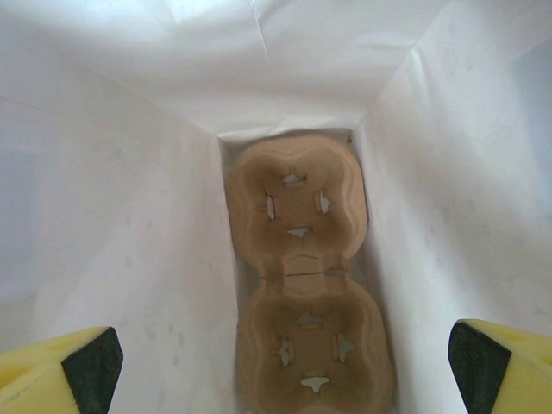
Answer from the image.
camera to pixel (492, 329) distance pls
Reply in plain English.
About 0.081 metres from the camera.
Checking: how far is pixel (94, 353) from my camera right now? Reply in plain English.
Close to 0.082 metres.
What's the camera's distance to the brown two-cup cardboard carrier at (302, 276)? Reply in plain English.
It's roughly 0.261 metres from the lens.
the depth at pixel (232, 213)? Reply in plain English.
Estimated at 0.267 metres.
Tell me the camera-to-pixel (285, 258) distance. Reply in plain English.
Depth: 0.266 metres.
